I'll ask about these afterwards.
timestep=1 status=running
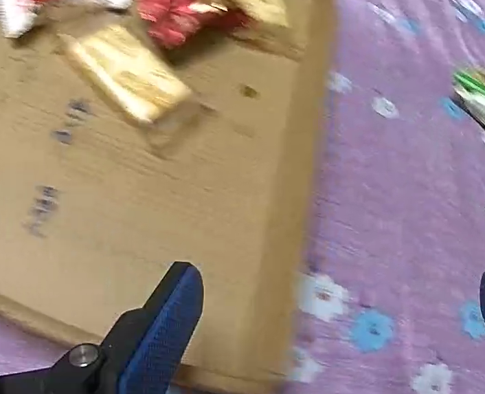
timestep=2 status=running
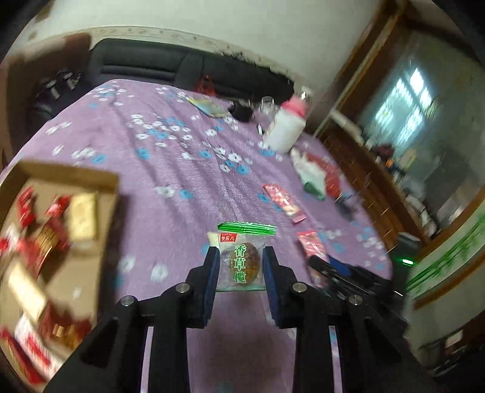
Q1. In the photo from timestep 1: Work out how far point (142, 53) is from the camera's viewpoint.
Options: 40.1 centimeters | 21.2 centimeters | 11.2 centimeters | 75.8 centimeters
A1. 21.2 centimeters

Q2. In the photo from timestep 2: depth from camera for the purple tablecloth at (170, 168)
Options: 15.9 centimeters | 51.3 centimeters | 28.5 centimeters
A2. 28.5 centimeters

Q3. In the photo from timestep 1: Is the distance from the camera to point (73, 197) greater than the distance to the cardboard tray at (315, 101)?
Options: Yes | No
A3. No

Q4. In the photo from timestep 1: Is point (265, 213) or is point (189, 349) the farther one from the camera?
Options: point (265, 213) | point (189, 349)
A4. point (265, 213)

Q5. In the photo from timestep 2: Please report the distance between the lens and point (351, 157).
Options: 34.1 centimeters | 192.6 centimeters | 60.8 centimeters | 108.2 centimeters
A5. 108.2 centimeters

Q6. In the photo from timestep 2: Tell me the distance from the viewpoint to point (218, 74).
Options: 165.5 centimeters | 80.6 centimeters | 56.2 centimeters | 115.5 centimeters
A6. 115.5 centimeters

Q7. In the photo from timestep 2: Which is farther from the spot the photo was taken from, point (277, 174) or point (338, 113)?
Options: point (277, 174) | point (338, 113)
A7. point (338, 113)

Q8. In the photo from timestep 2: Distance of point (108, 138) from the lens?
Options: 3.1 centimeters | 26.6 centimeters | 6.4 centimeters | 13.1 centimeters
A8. 26.6 centimeters

